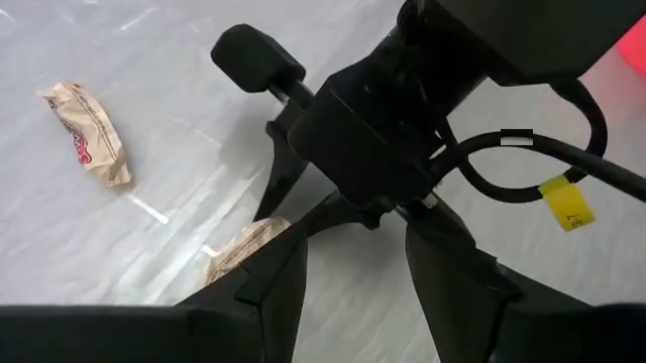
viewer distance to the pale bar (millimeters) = 209
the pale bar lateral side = left
